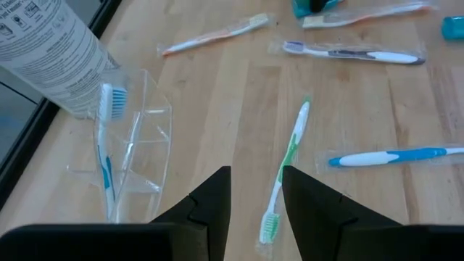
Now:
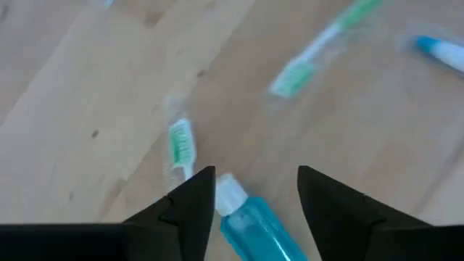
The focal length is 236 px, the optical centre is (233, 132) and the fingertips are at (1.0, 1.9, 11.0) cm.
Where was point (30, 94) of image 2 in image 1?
out of view
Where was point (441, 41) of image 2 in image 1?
[341, 156]
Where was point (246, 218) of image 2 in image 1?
out of view
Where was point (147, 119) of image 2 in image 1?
out of view
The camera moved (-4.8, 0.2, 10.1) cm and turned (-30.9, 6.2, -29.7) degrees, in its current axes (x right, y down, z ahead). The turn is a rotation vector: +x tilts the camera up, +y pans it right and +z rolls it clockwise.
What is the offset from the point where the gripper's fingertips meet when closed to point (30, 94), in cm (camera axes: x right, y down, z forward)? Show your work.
Same point in image 1: out of view, so can't triangulate
Depth by eye ≈ 15.8 cm
Right of the camera ≈ -13.9 cm
Down from the camera ≈ -2.6 cm
Offset = (right, down, depth) - fingertips = (-13.9, -2.6, 15.8) - (1.0, 1.9, 11.0) = (-14.9, -4.5, 4.8) cm
Between the fingers? no
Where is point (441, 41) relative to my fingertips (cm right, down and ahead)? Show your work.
Same point in image 1: (341, 156)
Lens distortion: small
With the camera's turn undone = (341, 156) rotated by (30.9, -6.2, 29.7) degrees = (322, 76)
Parallax in x = 322 - 441 = -119 px
Pixels from centre = 322 - 233 = 89 px
Depth = (focal length × move right - pixels from centre × move ahead) / parallax = (236 × (-4.8) - 89 × 10.1) / (-119) = (-1132.8 - 898.9) / (-119) = -2031.7 / (-119) = 17.1 cm
Right of the camera ≈ 15.3 cm
Down from the camera ≈ -6.7 cm
Offset = (right, down, depth) - fingertips = (15.3, -6.7, 17.1) - (1.0, 1.9, 11.0) = (14.3, -8.6, 6.1) cm
Between the fingers? no
